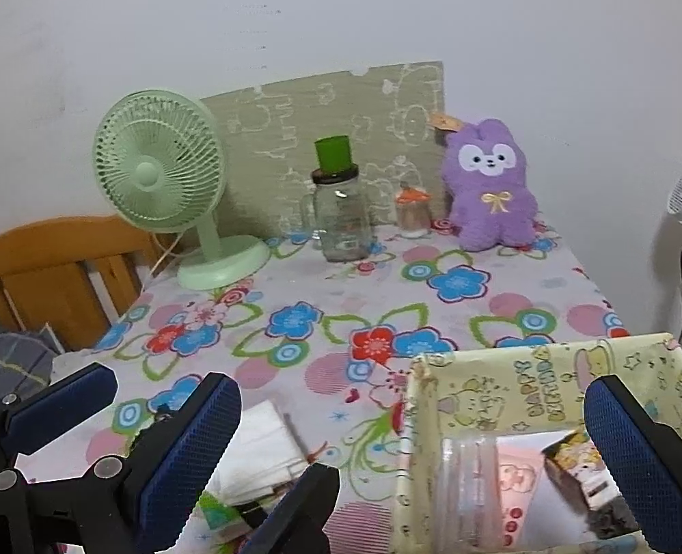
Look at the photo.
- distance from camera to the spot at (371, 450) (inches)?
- 13.2 in or so.
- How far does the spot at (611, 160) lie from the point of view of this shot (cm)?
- 64.6 cm, roughly.
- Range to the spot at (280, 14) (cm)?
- Its depth is about 61.1 cm.
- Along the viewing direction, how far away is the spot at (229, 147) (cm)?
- The camera is 74.0 cm from the spot at (229, 147).
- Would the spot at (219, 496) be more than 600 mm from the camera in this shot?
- No.
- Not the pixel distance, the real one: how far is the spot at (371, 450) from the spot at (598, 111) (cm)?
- About 67.7 cm, straight-line.
